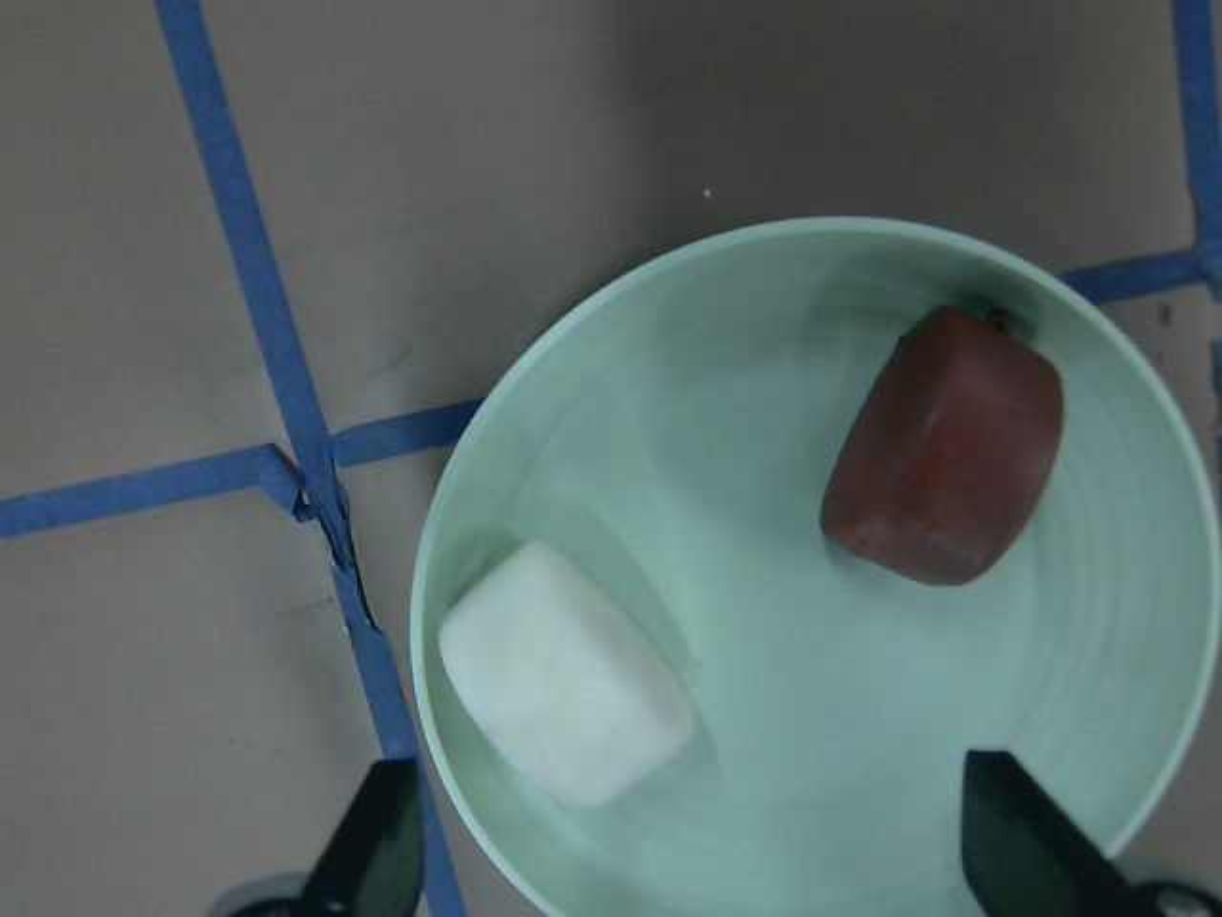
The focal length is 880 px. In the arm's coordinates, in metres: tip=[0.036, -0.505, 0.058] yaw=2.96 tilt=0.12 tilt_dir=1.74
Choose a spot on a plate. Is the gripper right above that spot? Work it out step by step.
Plate: at (764, 631)
Going straight down, the gripper lands at: (657, 647)
Gap right in the image ~ 0.029 m
Gap up in the image ~ -0.002 m
Image right, in the arm's axes = (cos(yaw), sin(yaw)) = (cos(2.96), sin(2.96)) = (-0.984, 0.181)
Image up, in the arm's axes = (-sin(yaw), cos(yaw)) = (-0.181, -0.984)
Move = gap right * image right + gap up * image up = 0.029 * (-0.984, 0.181) + (-0.002) * (-0.181, -0.984) = (-0.028, 0.007) m
New position = tip + move = (0.036, -0.505) + (-0.028, 0.007) = (0.008, -0.498) m
Distance to move = sqrt((-0.028)**2 + 0.007**2) = 0.029 m
Lined up (within 0.02 m)? 0.029 >= 0.02, so no
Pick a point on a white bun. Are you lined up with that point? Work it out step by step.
White bun: at (566, 675)
Going straight down, the gripper lands at: (657, 647)
Gap right in the image ~ -0.022 m
Gap up in the image ~ -0.001 m
Image right, in the arm's axes = (cos(yaw), sin(yaw)) = (cos(2.96), sin(2.96)) = (-0.984, 0.181)
Image up, in the arm's axes = (-sin(yaw), cos(yaw)) = (-0.181, -0.984)
Move = gap right * image right + gap up * image up = -0.022 * (-0.984, 0.181) + (-0.001) * (-0.181, -0.984) = (0.022, -0.003) m
New position = tip + move = (0.036, -0.505) + (0.022, -0.003) = (0.058, -0.508) m
Distance to move = sqrt(0.022**2 + (-0.003)**2) = 0.022 m
Lined up (within 0.02 m)? 0.022 >= 0.02, so no
